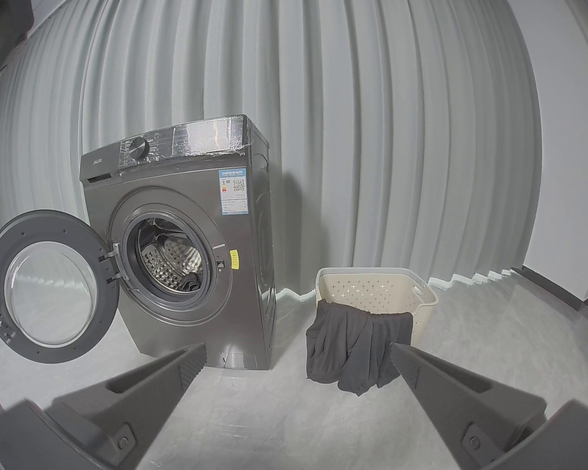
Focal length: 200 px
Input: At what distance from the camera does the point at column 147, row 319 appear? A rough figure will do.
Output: 60 centimetres
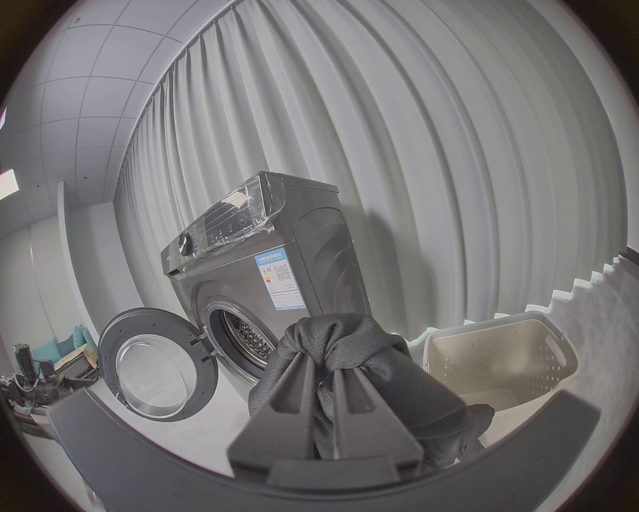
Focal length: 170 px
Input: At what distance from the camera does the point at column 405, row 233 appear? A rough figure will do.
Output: 71 centimetres
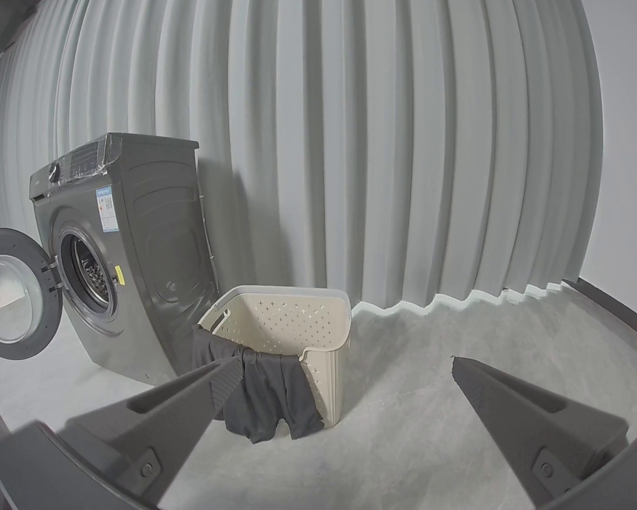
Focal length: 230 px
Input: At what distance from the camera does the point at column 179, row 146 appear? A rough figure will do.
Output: 68 centimetres
